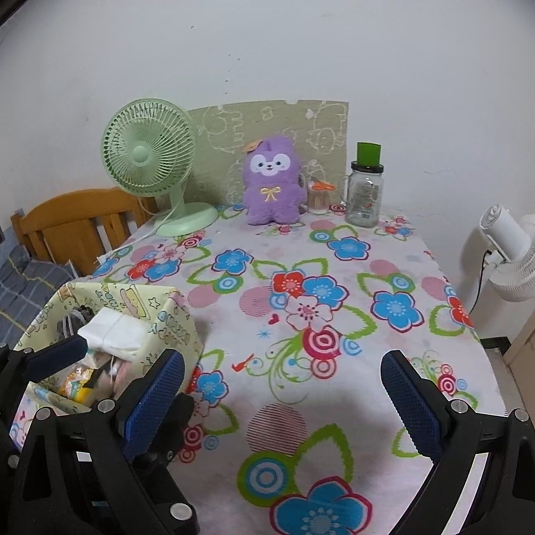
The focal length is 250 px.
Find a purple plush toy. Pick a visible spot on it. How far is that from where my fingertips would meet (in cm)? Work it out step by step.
Where the fingertips would meet: pixel (283, 351), depth ≈ 12.9 cm
Purple plush toy: pixel (273, 196), depth ≈ 53.6 cm
Forward = object depth − fingertip depth = 53.6 − 12.9 = 40.7 cm
Right of the fingertips ≈ -1.9 cm
Down from the fingertips ≈ -22.5 cm
Total distance = √(forward² + right² + down²) = √(40.7² + (-1.9)² + (-22.5)²) = 46.5 cm
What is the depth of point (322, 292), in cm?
37.8
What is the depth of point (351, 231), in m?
0.53
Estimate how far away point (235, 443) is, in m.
0.21
